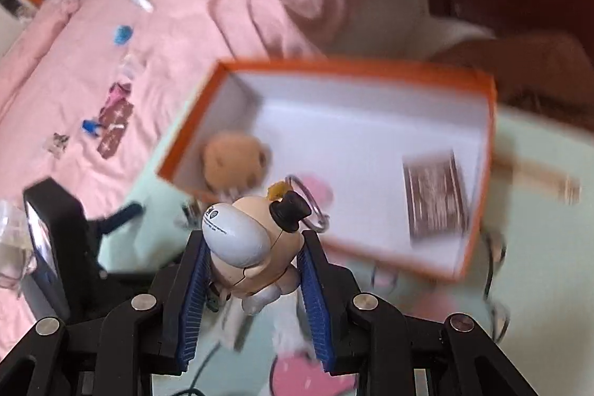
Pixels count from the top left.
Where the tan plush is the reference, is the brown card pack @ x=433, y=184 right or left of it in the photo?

right

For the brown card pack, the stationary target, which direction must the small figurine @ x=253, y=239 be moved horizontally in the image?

right

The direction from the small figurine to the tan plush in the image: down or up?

up

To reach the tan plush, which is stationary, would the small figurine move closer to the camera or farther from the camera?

farther

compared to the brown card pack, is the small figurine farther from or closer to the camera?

closer

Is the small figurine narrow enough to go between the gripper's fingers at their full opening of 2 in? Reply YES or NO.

YES

